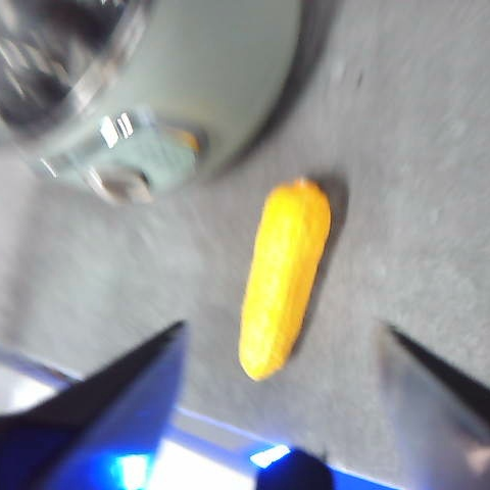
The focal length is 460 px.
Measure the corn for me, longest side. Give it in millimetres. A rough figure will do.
Around 135mm
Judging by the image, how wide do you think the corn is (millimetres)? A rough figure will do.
Around 42mm
